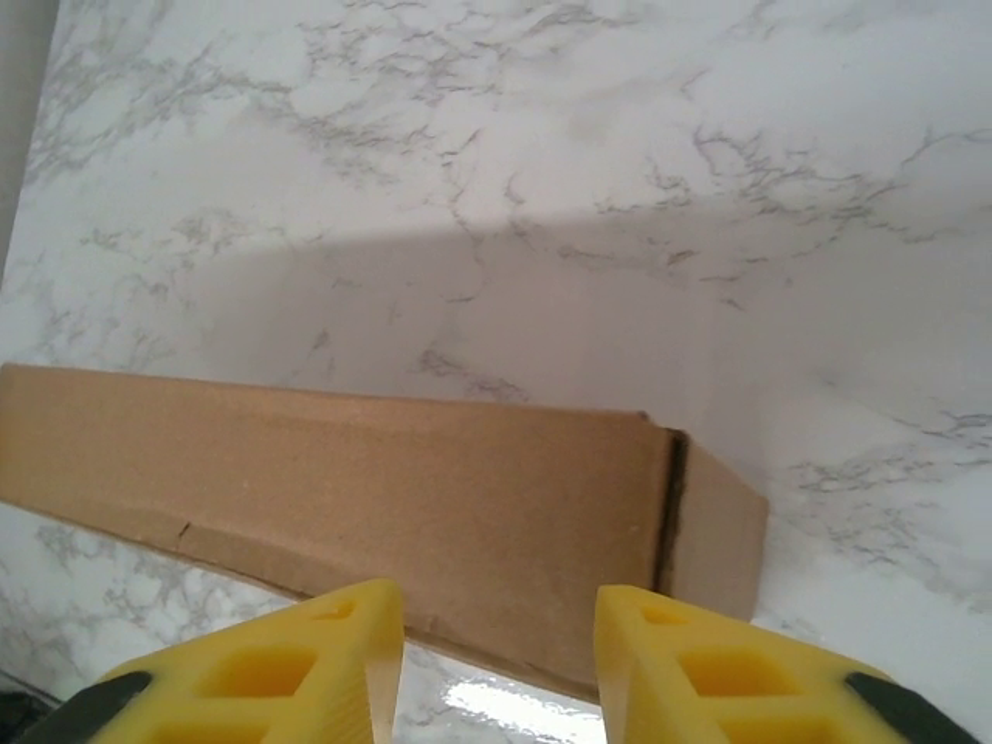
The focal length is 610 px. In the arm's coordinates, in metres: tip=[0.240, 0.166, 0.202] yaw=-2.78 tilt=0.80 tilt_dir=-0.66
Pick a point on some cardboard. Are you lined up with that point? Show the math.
Cardboard: pixel (501, 512)
Where the gripper would land, going straight down: (578, 591)
Gap right in the image ≈ -0.017 m
Gap up in the image ≈ 0.015 m
Image right, in the arm's axes = (cos(yaw), sin(yaw)) = (cos(-2.78), sin(-2.78)) = (-0.935, -0.354)
Image up, in the arm's axes = (-sin(yaw), cos(yaw)) = (0.354, -0.935)
Move = gap right · image right + gap up · image up = -0.017 · (-0.935, -0.354) + 0.015 · (0.354, -0.935) = (0.021, -0.008) m
Goal = tip + move = (0.240, 0.166) + (0.021, -0.008) = (0.261, 0.158) m
Length of the move = √(0.021² + (-0.008)²) = 0.022 m
Lined up (within 0.02 m)? 0.022 ≥ 0.02, so no
